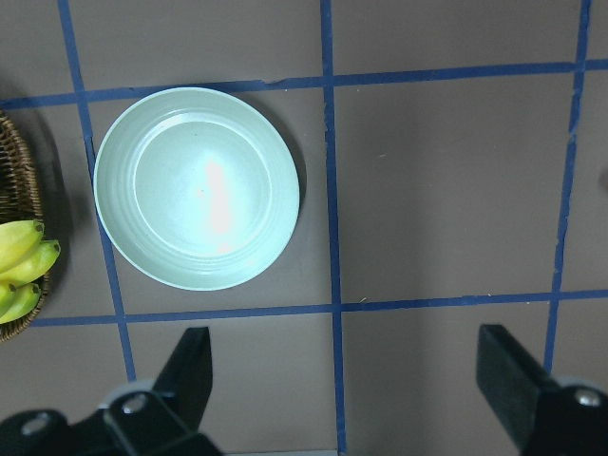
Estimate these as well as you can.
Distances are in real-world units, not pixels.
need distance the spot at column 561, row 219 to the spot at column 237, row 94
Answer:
35.3 centimetres
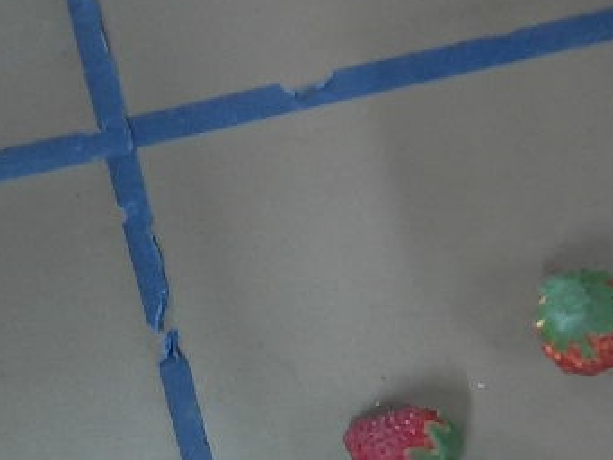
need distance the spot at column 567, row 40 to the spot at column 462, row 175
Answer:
5.3 centimetres
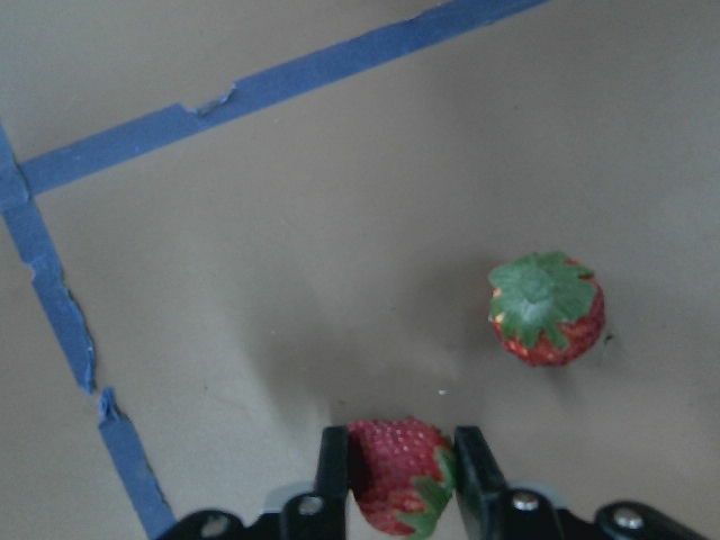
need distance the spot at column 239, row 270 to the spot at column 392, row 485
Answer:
7.4 centimetres
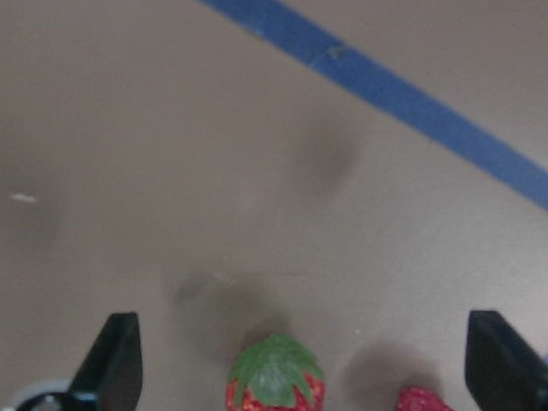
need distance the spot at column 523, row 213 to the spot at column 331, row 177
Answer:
6.4 centimetres
